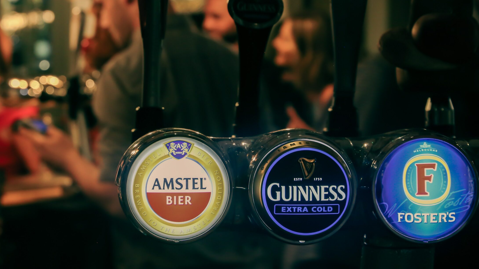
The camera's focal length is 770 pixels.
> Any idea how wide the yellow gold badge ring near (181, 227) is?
8.6 cm
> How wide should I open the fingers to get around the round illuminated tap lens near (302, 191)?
8.9 cm
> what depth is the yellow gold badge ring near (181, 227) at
64.3 cm
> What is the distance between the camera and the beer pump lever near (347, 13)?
70.5 cm
